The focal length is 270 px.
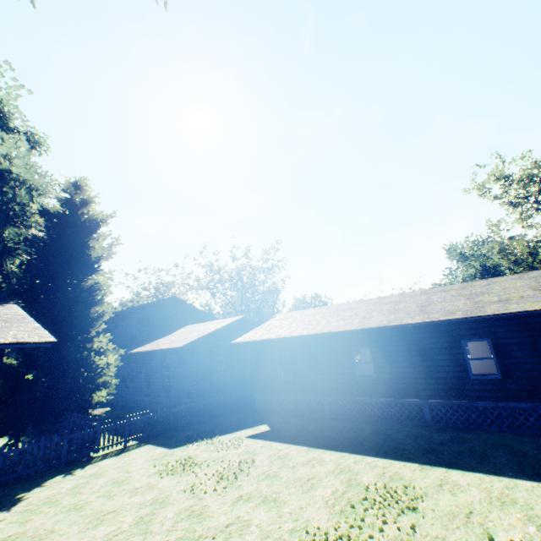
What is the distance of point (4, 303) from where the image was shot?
8.73m

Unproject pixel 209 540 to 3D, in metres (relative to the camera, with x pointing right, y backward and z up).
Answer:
(-1.34, -5.91, -5.90)

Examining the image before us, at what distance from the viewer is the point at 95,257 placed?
17.1 meters

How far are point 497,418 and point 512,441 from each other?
129 inches

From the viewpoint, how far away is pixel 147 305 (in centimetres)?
2744

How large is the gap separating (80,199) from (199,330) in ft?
40.4

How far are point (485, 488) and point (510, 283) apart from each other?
1058 cm

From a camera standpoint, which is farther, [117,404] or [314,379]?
[117,404]

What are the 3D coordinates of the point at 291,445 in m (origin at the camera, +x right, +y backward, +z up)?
(0.85, -11.10, -7.20)

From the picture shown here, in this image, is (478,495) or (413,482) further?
(413,482)

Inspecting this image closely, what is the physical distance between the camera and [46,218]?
15953 mm

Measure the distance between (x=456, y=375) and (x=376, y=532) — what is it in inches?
337

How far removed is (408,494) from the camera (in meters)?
7.02

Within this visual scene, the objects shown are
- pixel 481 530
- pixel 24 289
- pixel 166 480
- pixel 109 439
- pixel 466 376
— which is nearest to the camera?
pixel 481 530

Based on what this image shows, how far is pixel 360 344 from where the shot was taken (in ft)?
47.5

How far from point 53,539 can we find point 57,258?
13.7 m

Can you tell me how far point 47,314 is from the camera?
45.6 ft

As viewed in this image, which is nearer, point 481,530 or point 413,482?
point 481,530

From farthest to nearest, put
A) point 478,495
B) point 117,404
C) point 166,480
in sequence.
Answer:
point 117,404 > point 166,480 > point 478,495

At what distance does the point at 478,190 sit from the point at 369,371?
20.5 metres

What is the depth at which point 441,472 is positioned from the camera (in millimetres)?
7992

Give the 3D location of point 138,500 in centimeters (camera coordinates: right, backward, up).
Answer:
(-384, -786, -666)

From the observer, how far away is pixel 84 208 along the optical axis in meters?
17.8
